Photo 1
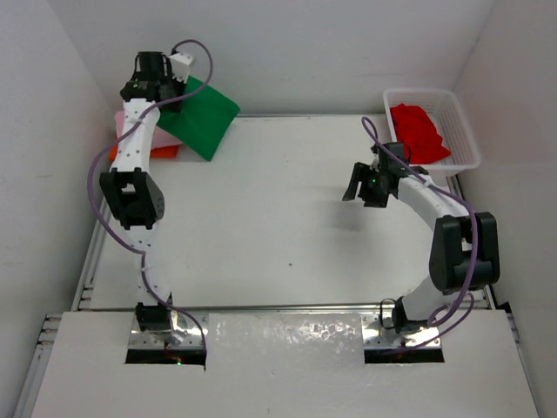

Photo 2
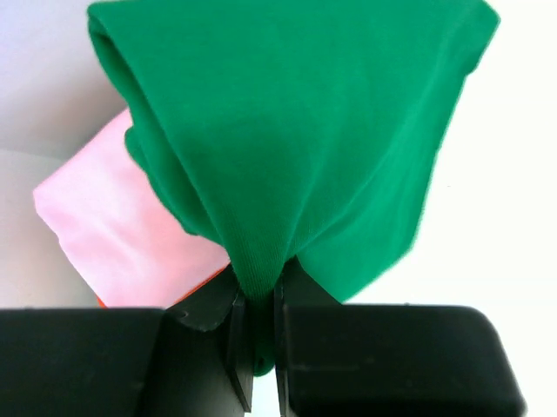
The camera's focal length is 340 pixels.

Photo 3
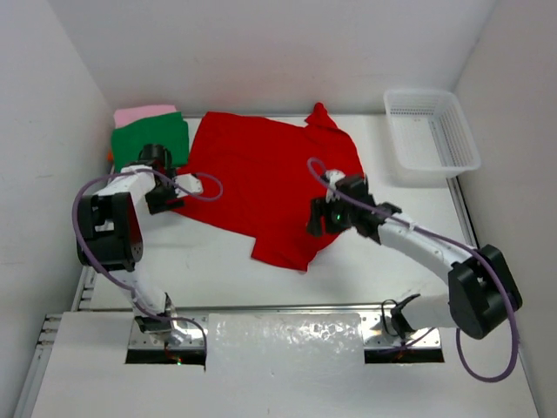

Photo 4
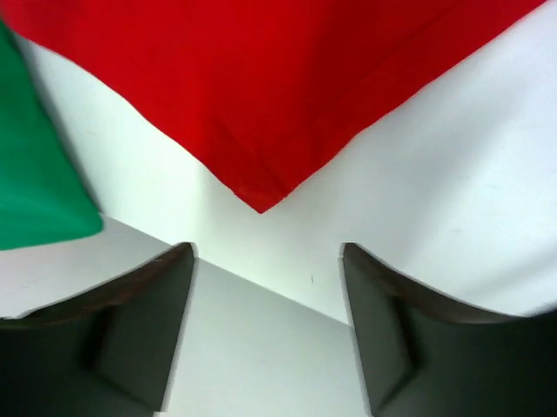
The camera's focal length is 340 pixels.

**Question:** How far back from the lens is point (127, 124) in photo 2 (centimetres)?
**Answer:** 35.1

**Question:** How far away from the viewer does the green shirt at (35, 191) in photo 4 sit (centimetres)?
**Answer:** 22.1

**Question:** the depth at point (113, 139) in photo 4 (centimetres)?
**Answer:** 21.4

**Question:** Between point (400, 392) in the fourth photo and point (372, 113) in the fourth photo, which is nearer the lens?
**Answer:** point (400, 392) in the fourth photo

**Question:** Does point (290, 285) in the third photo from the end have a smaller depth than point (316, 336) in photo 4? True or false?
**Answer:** True

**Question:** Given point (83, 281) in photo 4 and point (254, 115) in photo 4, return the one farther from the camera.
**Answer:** point (83, 281) in photo 4

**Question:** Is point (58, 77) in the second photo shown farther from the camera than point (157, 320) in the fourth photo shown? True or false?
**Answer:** True

